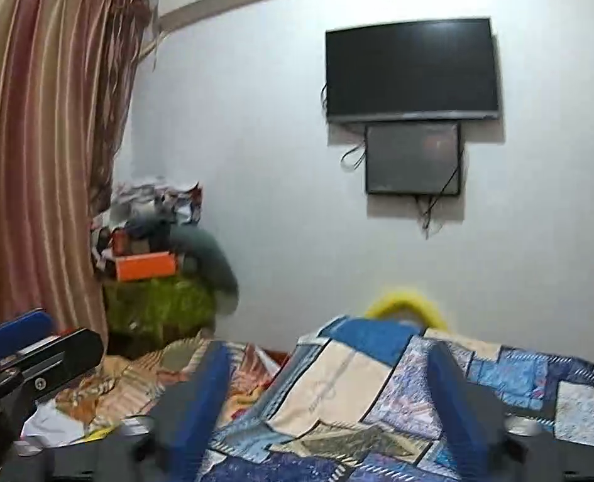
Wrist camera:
The patchwork bedspread at (367, 398) and the spot at (586, 107): which of them is farther from the lens?
the spot at (586, 107)
The spot at (88, 187) and the spot at (406, 242): which of them is farther from the lens?
the spot at (88, 187)
The spot at (269, 477) and the spot at (492, 55): which of them is farther from the lens?
the spot at (492, 55)
The spot at (300, 49) and the spot at (368, 395): which of them is farther from the lens?
the spot at (300, 49)
